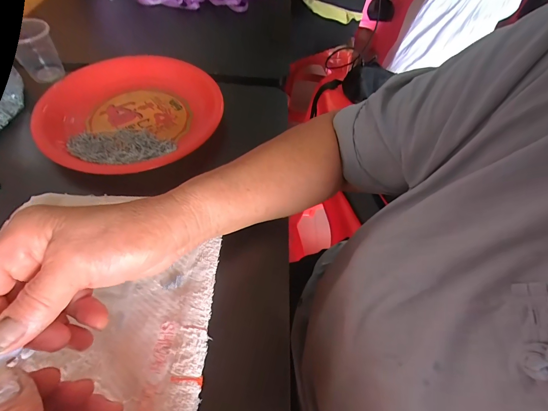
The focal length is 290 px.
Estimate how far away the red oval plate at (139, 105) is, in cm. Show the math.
Edges: (32, 138), (223, 95)
Real span: about 26.9 cm
Span in pixels = sqrt((223 - 32)^2 + (138 - 95)^2) = 196 px
Depth = focal length * real span / span in pixels = 290 * 26.9 / 196 = 39.8 cm
